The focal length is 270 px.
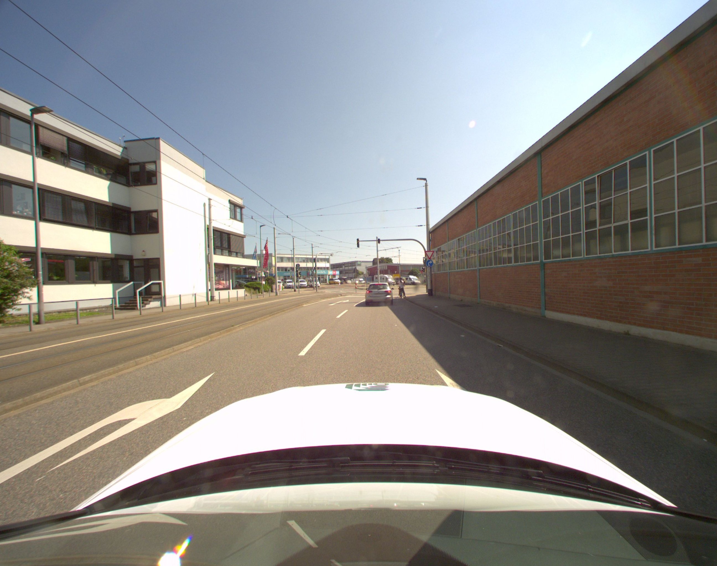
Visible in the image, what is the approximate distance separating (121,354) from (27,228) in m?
15.7

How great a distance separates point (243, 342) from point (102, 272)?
20.0 m

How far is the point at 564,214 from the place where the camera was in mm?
7598

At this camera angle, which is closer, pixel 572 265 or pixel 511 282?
pixel 572 265

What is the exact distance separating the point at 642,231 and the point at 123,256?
2607 centimetres

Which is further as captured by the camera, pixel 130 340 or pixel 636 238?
pixel 130 340

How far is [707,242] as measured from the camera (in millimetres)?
4444

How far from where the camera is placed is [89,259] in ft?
62.6

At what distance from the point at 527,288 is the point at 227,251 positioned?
28607 mm

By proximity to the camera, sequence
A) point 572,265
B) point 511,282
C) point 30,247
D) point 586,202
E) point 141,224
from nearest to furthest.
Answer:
point 586,202 → point 572,265 → point 511,282 → point 30,247 → point 141,224

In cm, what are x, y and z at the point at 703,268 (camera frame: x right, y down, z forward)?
(573, -22, 452)

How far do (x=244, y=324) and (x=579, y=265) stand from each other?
35.0 feet

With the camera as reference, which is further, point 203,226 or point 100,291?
point 203,226

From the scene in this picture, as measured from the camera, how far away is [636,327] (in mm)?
5678

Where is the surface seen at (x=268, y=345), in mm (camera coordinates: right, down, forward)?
(-2357, 1572, 6674)

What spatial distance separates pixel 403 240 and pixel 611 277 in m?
25.9

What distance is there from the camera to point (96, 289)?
17.2 metres

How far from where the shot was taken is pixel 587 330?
6.44m

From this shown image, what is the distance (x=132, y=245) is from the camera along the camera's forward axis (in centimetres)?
1939

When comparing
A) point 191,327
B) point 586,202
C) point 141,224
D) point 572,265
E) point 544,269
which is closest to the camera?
point 586,202

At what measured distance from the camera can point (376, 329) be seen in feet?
28.1

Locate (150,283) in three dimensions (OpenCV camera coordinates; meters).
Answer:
(-14.40, 0.11, 18.18)

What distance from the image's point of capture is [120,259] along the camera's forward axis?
1874cm
